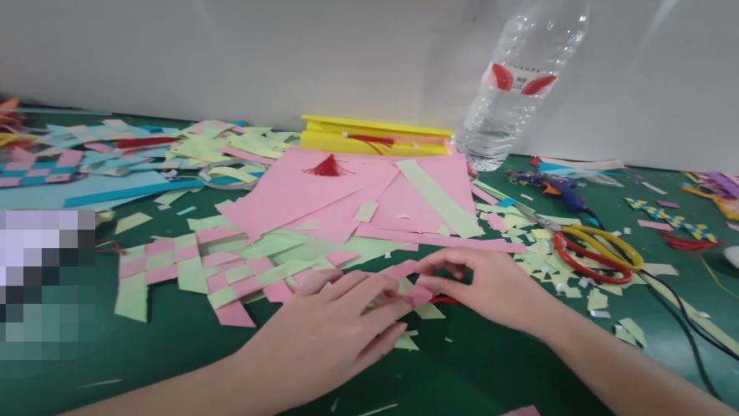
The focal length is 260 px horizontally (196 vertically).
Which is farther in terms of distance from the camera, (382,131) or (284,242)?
(382,131)

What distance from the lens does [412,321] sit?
9.14 inches

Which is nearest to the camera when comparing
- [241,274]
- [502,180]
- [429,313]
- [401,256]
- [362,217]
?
[429,313]

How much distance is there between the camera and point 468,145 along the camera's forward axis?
1.394 ft

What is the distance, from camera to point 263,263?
277 mm

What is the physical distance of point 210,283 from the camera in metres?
0.258

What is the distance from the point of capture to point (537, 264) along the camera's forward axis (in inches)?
11.14

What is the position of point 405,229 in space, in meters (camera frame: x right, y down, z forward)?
(0.046, 0.036, 0.324)

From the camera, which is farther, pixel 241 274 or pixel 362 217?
pixel 362 217

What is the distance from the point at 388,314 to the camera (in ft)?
0.633

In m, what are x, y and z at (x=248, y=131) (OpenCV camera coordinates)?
(-0.199, -0.170, 0.491)

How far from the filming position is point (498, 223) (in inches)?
13.37

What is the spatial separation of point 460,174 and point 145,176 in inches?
17.11

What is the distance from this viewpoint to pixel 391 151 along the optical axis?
468 mm

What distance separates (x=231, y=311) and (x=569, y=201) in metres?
0.463

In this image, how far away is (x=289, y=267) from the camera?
272 millimetres

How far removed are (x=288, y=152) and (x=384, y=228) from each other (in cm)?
24.9

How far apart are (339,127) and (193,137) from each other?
0.733 feet

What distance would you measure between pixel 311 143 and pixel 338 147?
0.044 metres

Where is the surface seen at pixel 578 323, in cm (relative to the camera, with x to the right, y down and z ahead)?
(14.8, 10.8, 16.1)

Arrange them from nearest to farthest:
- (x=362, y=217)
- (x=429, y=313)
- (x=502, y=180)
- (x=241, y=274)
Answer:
(x=429, y=313) → (x=241, y=274) → (x=362, y=217) → (x=502, y=180)

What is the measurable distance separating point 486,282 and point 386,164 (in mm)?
302

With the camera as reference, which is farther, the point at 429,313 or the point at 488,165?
the point at 488,165
